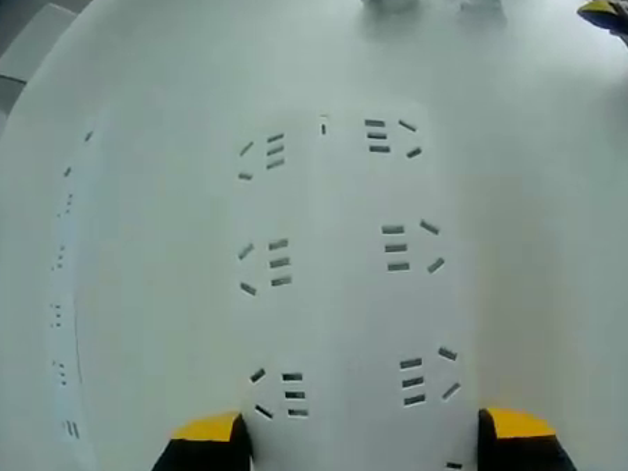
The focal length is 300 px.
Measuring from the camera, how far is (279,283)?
0.093 metres

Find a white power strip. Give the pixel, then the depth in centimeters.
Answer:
(337, 278), 9.0 centimeters

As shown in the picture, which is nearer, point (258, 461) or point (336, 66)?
point (258, 461)

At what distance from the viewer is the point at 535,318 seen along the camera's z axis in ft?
0.345

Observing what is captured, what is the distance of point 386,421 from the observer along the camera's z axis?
7.6 centimetres

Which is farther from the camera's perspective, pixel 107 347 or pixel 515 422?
pixel 107 347

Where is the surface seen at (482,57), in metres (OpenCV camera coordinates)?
(0.108, -0.130, 0.153)

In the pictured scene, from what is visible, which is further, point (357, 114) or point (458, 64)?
point (458, 64)

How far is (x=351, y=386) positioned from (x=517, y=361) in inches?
3.33

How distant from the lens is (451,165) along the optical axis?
0.133 metres

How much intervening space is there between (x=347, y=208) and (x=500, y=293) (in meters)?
0.082

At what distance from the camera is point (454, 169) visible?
0.433ft

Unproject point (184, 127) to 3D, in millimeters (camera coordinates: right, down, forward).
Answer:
(-84, -71, 168)

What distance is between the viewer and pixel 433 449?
7.2 centimetres

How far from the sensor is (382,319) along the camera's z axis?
3.37 inches

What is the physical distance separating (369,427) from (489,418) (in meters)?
0.044

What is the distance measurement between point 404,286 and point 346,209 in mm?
31

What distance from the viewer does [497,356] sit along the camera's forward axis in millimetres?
104
